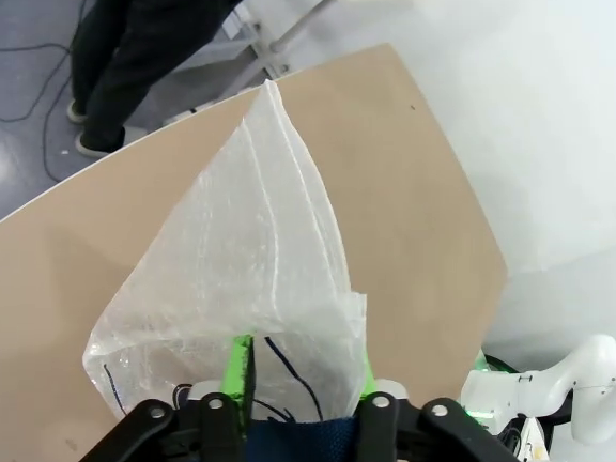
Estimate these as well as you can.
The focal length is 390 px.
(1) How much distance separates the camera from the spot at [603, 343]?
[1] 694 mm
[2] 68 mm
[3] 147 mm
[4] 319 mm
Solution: [1] 694 mm
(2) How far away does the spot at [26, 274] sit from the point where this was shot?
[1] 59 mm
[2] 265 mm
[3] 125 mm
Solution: [2] 265 mm
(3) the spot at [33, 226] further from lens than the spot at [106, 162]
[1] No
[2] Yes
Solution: [1] No
